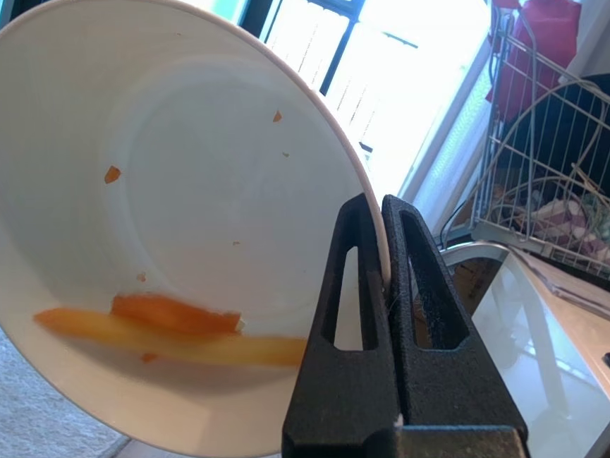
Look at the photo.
Give me the range from the camera to the surface at x=27, y=421. In inches, please. Round it. Return JSON. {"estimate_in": 25}
Which one's further back, the scraps at x=171, y=325 or the surface at x=360, y=121? Return JSON. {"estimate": "surface at x=360, y=121"}
What's the as-the-crow-flies distance from the surface at x=596, y=61 to the scraps at x=171, y=325? In inches, please. Round it. Return JSON. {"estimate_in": 54}
Tell me the distance from the viewpoint to the surface at x=596, y=61. In inches, please. Round it. Return JSON. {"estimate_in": 45}
I'd like to know the distance between the surface at x=27, y=421 and the surface at x=285, y=250. In inches, please. Round it. Return JSON. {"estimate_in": 26}
From where this photo was taken, how far away is the surface at x=424, y=120? In inches, please. Round it. Return JSON. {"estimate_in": 62}
Camera distance of the surface at x=285, y=250? In inches, please. Round it. Return JSON. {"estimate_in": 6}
Tell me how far into the scene the surface at x=214, y=212 sits, measured from the camera. In inches, please. Round it. Return JSON. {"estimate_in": 6}
